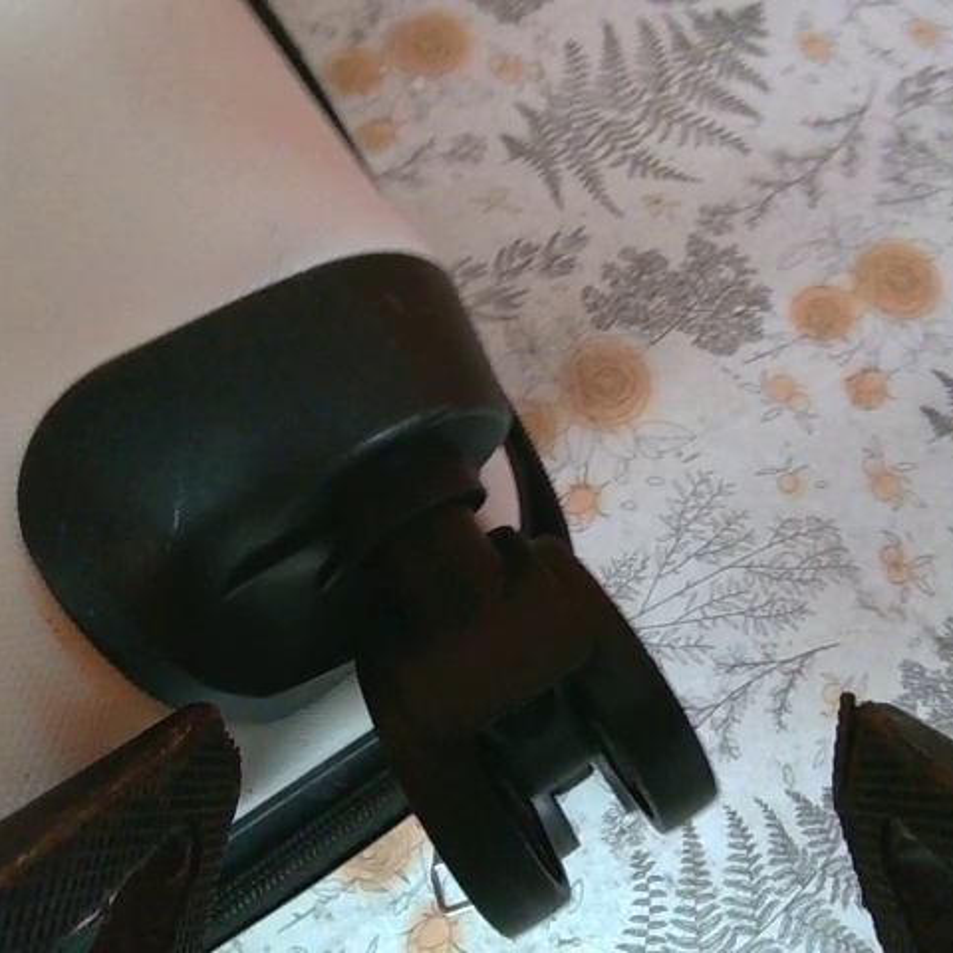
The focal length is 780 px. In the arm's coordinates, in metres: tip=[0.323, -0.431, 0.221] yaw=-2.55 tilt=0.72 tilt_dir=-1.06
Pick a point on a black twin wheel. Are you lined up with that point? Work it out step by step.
Black twin wheel: at (543, 735)
Where the gripper would land if it went straight down: (526, 729)
Gap right in the image ≈ 0.003 m
Gap up in the image ≈ -0.001 m
Image right, in the arm's axes = (cos(yaw), sin(yaw)) = (cos(-2.55), sin(-2.55)) = (-0.830, -0.558)
Image up, in the arm's axes = (-sin(yaw), cos(yaw)) = (0.558, -0.830)
Move = gap right × image right + gap up × image up = 0.003 × (-0.830, -0.558) + (-0.001) × (0.558, -0.830) = (-0.003, -0.001) m
Goal = tip + move = (0.323, -0.431) + (-0.003, -0.001) = (0.320, -0.432) m
Distance to move = √((-0.003)² + (-0.001)²) = 0.003 m
Lined up (within 0.02 m)? 0.003 < 0.02, so yes
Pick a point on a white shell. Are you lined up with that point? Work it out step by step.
White shell: at (66, 239)
Where the gripper would land if it went straight down: (526, 729)
Gap right in the image ≈ -0.069 m
Gap up in the image ≈ 0.070 m
Image right, in the arm's axes = (cos(yaw), sin(yaw)) = (cos(-2.55), sin(-2.55)) = (-0.830, -0.558)
Image up, in the arm's axes = (-sin(yaw), cos(yaw)) = (0.558, -0.830)
Move = gap right × image right + gap up × image up = -0.069 × (-0.830, -0.558) + 0.070 × (0.558, -0.830) = (0.096, -0.020) m
Goal = tip + move = (0.323, -0.431) + (0.096, -0.020) = (0.419, -0.451) m
Distance to move = √(0.096² + (-0.020)²) = 0.098 m
Lined up (within 0.02 m)? 0.098 ≥ 0.02, so no
